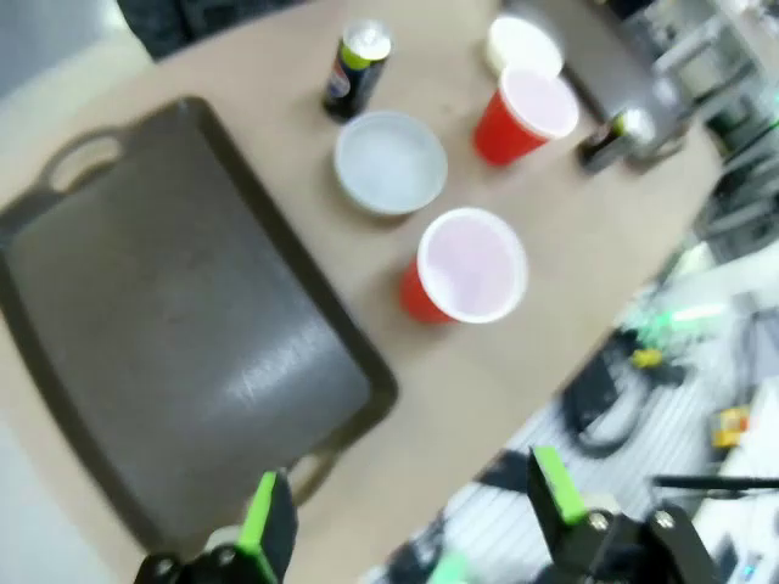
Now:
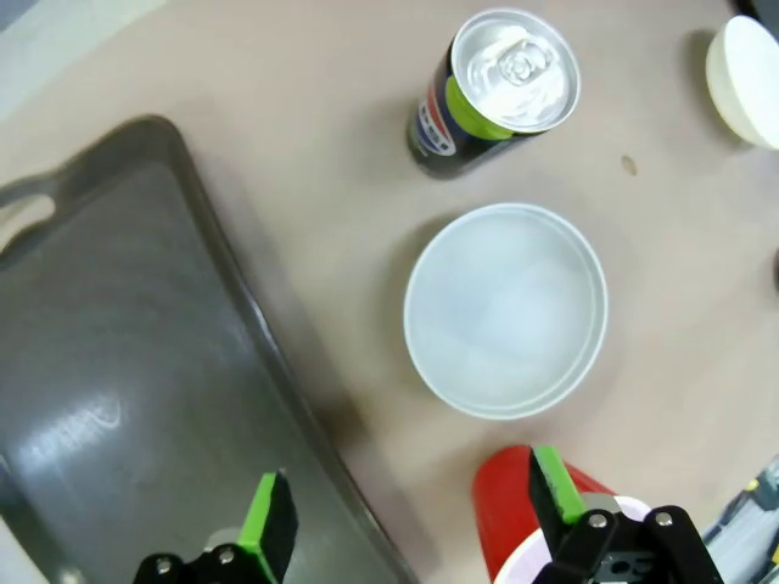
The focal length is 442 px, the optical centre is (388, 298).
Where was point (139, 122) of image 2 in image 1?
[182, 98]
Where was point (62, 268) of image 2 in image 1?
[124, 184]
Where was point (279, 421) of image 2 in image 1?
[273, 253]
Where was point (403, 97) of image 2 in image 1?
[318, 89]
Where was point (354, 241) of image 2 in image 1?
[304, 153]
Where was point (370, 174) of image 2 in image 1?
[307, 123]
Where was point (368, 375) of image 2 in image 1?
[323, 221]
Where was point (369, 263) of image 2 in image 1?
[313, 163]
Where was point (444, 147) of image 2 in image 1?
[345, 88]
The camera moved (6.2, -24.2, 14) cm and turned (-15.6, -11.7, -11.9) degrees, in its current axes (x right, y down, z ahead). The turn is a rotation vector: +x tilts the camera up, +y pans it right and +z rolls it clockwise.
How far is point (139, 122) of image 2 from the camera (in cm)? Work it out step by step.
Match in image 1: (182, 98)
Lens distortion: too large to triangulate
Depth by eye ≈ 20.3 cm
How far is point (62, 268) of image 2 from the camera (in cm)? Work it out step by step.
Match in image 1: (124, 184)
Lens distortion: too large to triangulate
Depth by eye ≈ 23.0 cm
